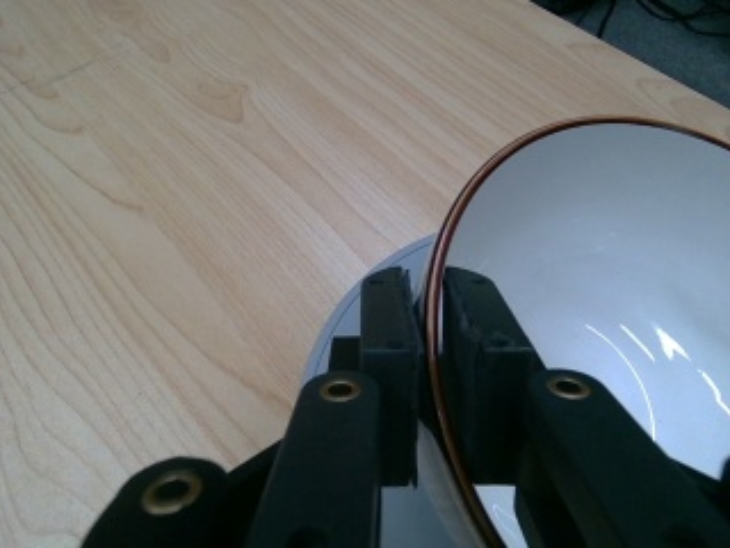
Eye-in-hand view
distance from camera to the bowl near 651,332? About 15.9 cm
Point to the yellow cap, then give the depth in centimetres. There isn't a yellow cap in this view.
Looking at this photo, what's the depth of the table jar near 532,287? I can't find the table jar in this picture.
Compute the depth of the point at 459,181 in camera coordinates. About 21.6 cm
